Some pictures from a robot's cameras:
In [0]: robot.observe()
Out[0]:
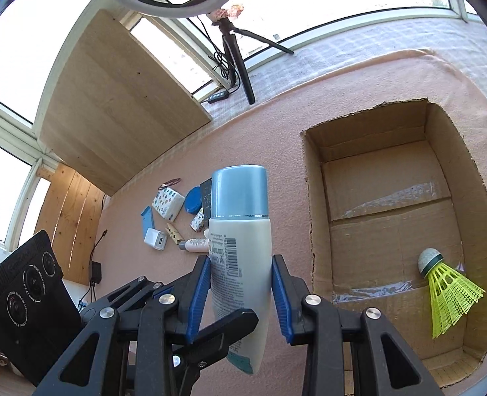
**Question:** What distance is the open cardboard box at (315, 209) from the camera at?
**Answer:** 7.0 inches

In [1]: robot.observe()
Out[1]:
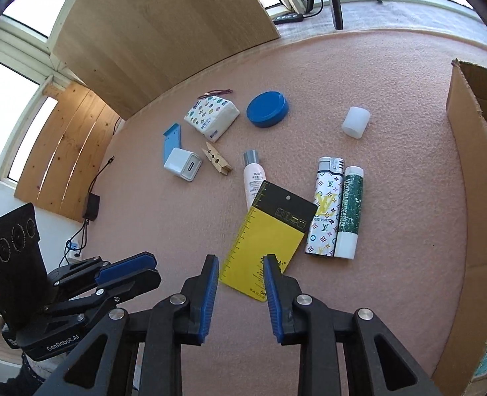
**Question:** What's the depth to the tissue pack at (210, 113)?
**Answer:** 9.5 inches

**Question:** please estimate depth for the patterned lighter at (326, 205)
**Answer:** 5.8 inches

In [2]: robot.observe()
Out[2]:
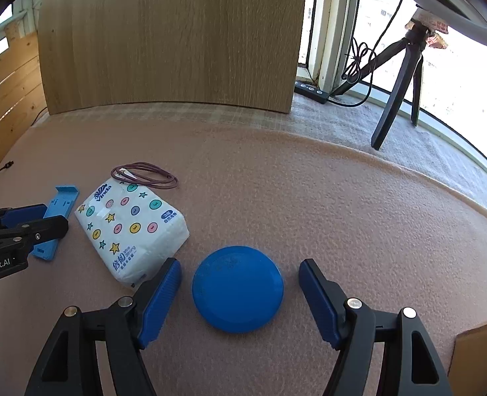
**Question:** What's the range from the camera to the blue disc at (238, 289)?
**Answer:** 4.0 inches

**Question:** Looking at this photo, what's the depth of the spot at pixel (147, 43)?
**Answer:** 7.6 inches

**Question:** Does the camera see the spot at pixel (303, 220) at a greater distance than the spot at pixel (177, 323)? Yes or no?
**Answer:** Yes

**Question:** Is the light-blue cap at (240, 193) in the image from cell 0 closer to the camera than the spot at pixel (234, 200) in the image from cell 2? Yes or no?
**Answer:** Yes

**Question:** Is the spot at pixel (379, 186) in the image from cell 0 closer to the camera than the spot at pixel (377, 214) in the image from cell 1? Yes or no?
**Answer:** No

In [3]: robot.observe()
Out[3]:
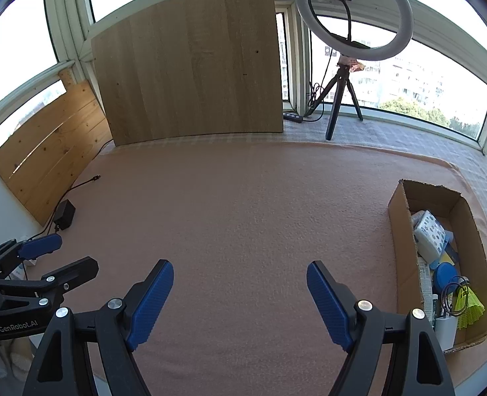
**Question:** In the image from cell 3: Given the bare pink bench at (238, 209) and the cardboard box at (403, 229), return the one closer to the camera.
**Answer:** The cardboard box

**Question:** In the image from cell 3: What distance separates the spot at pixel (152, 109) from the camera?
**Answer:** 19.8 inches

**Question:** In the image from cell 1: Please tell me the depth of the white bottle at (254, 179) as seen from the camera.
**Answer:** 7.3 inches

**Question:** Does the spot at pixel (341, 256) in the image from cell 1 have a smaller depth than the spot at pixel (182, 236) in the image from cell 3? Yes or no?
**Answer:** Yes

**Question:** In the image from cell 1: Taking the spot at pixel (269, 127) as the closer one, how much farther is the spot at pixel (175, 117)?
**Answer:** 5.5 inches

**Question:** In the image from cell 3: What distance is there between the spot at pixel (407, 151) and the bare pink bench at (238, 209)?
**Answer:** 18.3 inches

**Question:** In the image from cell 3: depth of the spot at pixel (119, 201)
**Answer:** 15.5 inches

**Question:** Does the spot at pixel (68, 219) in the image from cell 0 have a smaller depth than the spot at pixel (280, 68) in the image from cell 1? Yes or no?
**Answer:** No

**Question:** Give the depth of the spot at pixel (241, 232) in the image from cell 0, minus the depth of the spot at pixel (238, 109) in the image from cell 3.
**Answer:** -14.6 inches

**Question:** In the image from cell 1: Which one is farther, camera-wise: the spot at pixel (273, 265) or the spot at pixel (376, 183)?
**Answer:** The spot at pixel (376, 183)

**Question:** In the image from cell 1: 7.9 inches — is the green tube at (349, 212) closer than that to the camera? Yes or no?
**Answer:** Yes

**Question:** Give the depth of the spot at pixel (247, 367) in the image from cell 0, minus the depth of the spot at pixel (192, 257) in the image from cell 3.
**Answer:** -7.1 inches

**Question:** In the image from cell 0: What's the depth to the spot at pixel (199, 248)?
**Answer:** 11.4 inches

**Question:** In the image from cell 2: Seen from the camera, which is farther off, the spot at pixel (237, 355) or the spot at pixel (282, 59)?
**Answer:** The spot at pixel (282, 59)

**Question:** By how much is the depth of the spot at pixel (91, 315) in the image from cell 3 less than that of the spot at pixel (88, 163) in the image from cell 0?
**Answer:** 19.8 inches

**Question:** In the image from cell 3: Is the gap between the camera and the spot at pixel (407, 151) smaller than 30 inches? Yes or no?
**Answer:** Yes

